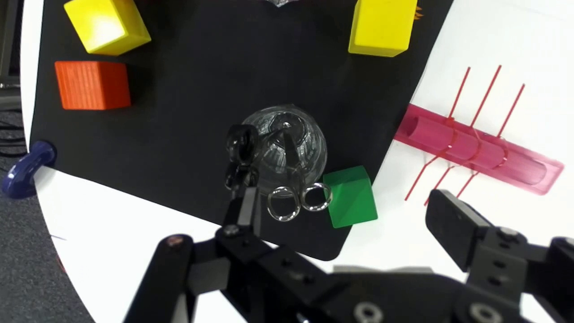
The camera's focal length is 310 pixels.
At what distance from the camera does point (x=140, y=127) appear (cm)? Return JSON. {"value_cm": 38}
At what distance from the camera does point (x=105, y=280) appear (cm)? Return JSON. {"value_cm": 46}
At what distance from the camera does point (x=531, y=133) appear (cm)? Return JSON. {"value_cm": 35}
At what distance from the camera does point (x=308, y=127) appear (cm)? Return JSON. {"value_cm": 24}
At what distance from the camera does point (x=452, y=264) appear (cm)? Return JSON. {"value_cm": 40}
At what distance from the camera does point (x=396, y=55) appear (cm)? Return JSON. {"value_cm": 34}
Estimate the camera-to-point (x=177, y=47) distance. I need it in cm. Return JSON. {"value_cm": 35}
